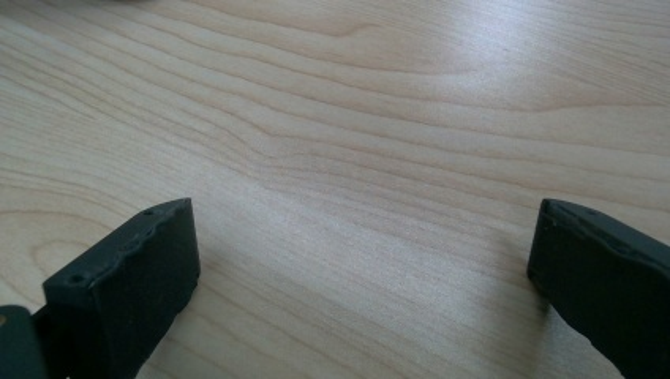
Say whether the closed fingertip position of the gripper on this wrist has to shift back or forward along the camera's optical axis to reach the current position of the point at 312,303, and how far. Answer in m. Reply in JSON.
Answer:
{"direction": "back", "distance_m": 0.020}

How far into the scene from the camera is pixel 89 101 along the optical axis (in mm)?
124

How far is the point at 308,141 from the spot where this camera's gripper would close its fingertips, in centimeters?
2.9

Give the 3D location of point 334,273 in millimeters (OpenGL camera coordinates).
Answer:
(0, -24, -96)

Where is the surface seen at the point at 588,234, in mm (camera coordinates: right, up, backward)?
(51, -9, -68)

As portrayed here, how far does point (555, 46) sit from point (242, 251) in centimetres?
14.3

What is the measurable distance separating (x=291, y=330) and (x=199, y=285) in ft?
0.094

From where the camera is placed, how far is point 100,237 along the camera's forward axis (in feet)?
0.332

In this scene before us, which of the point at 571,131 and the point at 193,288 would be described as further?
the point at 571,131

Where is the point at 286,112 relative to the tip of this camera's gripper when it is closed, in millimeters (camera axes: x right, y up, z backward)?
(-26, 34, -9)

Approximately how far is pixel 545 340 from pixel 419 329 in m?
0.033

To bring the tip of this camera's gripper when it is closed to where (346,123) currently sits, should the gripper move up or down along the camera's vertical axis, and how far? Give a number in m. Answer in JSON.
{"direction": "up", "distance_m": 0.029}

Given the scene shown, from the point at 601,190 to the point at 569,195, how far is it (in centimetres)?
1.1

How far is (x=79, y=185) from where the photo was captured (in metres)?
0.109

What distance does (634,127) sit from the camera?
0.390 ft

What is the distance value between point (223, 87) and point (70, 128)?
54 millimetres

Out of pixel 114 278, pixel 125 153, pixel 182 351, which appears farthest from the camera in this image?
pixel 125 153

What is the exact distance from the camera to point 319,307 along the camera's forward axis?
0.303ft

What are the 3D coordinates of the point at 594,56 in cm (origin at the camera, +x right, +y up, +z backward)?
(10.3, 5.2, -13.4)

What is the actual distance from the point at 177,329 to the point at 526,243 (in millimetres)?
100

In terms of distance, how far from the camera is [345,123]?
11.9 cm

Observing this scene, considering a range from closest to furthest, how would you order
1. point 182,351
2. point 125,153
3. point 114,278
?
point 114,278 < point 182,351 < point 125,153

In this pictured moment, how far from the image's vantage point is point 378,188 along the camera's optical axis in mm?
108

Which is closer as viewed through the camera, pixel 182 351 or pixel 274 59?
pixel 182 351

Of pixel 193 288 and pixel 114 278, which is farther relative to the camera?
pixel 193 288

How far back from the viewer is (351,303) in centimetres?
9.3

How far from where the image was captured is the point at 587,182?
0.109 metres
